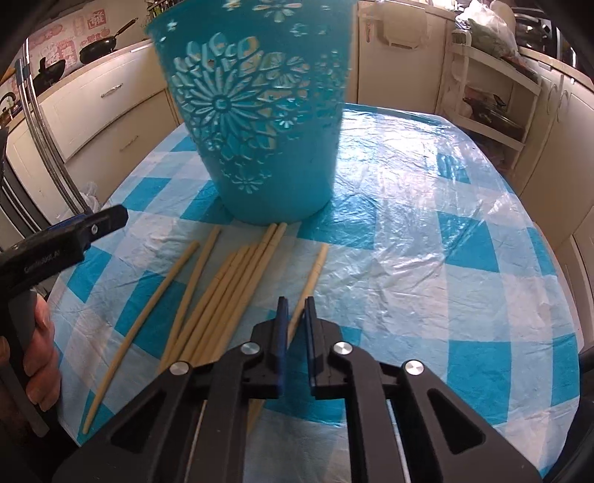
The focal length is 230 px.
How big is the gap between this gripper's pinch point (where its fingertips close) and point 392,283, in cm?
6.2

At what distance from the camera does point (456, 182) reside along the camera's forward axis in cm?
19.1

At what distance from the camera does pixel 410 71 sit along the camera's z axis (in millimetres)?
649

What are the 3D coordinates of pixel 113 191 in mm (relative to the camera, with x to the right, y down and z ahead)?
(-961, -303, 877)

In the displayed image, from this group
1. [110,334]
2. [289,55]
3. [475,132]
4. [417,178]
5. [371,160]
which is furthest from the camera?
[475,132]

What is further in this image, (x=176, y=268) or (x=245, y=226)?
(x=245, y=226)

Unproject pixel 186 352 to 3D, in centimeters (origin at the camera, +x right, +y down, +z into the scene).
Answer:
(-6.5, 6.1, 11.3)

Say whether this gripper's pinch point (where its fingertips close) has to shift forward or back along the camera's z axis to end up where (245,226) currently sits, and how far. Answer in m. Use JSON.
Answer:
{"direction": "forward", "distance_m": 0.045}

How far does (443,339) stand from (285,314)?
95mm

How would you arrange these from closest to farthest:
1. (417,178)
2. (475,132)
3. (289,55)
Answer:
(289,55) → (417,178) → (475,132)

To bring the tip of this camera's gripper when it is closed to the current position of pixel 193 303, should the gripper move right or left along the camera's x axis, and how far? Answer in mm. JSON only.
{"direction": "left", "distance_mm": 69}

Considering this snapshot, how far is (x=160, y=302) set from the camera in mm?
137

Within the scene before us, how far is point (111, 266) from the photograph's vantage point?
15.8cm

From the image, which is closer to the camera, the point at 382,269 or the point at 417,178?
the point at 382,269

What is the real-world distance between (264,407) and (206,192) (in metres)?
0.189

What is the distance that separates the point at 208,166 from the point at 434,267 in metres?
0.169

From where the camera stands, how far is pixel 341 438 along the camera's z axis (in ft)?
0.270

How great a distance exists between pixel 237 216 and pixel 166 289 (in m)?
0.078

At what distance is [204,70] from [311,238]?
0.127 m

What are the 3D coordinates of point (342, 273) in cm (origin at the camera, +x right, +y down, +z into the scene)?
(2.9, 1.5, 14.3)

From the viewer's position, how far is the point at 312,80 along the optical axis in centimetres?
8.9

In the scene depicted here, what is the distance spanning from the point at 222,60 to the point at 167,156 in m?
0.249

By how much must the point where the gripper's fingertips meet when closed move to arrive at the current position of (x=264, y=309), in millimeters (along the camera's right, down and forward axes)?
(-20, 0, 3)

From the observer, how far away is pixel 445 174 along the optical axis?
200 millimetres

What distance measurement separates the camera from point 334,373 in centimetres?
6.9

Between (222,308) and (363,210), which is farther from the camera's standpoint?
(363,210)

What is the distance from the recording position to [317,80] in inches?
3.60
